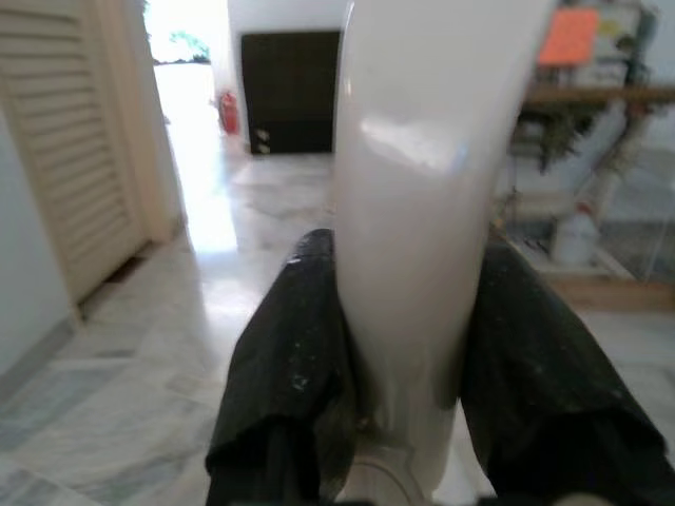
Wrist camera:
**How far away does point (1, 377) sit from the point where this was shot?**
Approx. 101.4 centimetres

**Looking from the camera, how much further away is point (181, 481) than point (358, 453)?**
Approx. 78.8 centimetres

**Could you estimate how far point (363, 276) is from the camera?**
Approx. 5.9 centimetres

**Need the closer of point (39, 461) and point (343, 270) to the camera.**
Point (343, 270)

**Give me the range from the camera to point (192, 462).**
Approx. 89.1 centimetres

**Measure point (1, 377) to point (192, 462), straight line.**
Approx. 52.9 centimetres

